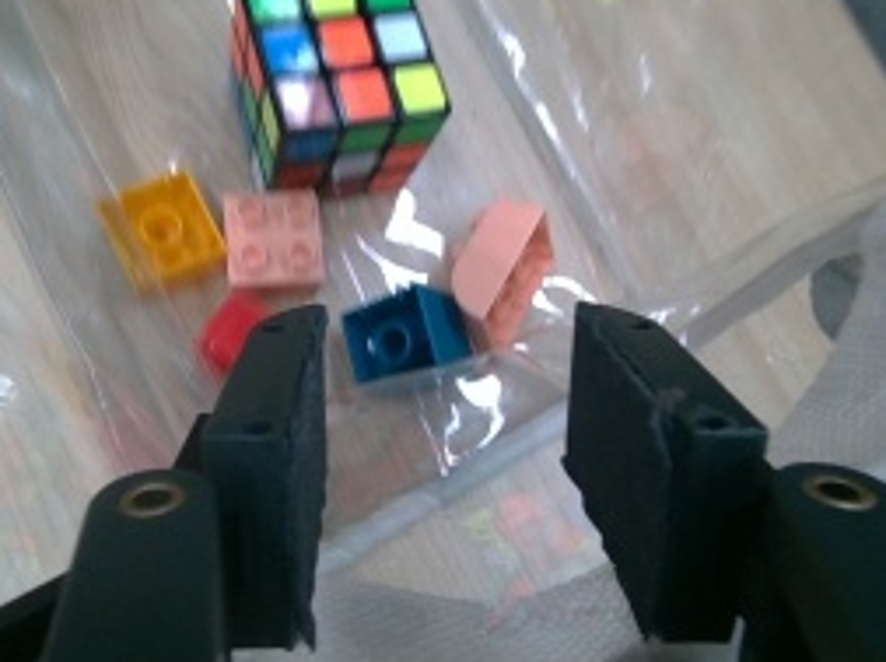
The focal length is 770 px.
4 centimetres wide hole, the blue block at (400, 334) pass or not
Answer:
yes
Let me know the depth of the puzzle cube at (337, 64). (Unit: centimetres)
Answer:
approximately 23.1 centimetres
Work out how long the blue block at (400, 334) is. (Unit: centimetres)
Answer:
approximately 4.0 centimetres
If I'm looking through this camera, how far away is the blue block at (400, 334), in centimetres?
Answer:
approximately 25.4 centimetres
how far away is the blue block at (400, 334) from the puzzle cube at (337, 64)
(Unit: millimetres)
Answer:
approximately 88 millimetres
